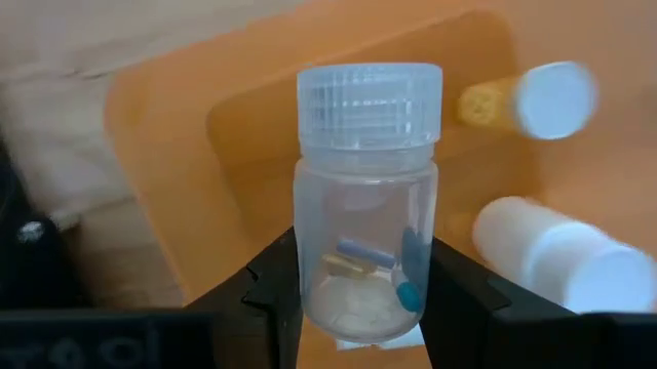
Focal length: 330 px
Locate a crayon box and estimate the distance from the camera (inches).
Not in the image

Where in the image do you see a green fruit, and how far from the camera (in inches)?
Not visible

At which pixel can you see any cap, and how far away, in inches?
(371, 97), 3 inches

